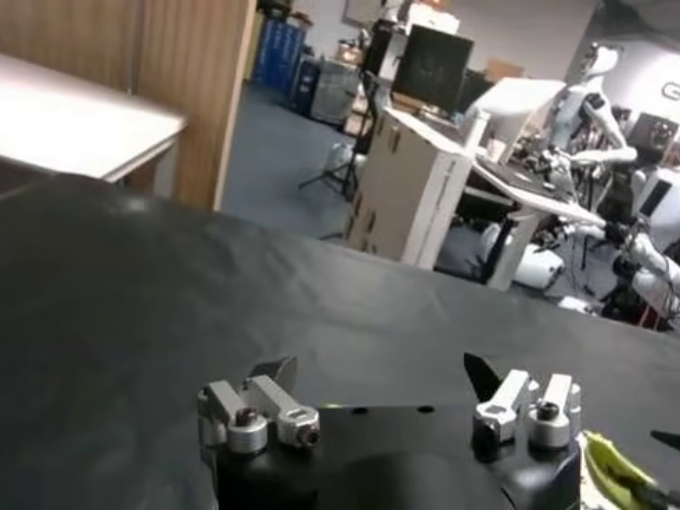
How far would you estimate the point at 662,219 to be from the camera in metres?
1.807

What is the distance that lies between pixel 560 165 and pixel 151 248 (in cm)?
265.3

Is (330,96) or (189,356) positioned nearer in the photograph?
(189,356)

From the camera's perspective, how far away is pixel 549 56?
19.546 ft

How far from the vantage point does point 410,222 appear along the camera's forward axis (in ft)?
4.354

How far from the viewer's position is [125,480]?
0.887 ft

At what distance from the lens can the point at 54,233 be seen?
478mm

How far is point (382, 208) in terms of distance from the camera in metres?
1.587

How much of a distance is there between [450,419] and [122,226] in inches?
18.59

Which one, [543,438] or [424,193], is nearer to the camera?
[543,438]

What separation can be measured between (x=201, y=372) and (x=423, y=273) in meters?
0.379

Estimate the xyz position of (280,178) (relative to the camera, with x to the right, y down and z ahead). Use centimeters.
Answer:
(-45.6, -59.4, 355.8)

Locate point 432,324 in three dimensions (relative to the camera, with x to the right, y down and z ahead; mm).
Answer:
(111, 83, 535)

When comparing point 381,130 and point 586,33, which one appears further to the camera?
point 586,33

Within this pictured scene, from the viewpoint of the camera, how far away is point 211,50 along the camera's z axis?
1050 mm

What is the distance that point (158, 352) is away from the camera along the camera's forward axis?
369mm

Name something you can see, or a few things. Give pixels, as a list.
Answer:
- shirt [612, 471]

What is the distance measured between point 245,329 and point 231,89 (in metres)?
0.745
